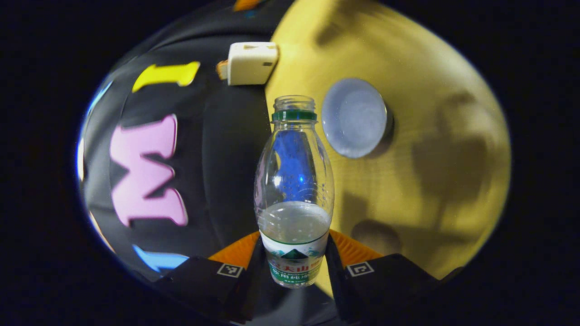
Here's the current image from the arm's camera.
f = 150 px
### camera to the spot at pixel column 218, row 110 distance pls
40.6 cm

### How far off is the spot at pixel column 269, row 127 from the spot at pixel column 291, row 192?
46.1 cm

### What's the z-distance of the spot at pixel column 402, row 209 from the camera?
11.3 cm

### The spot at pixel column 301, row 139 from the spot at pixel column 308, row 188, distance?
3.4 cm

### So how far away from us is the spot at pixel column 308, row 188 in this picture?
8.7 cm

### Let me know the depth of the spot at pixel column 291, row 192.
8.6 cm

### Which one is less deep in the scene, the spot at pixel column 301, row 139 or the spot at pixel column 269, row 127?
the spot at pixel column 301, row 139

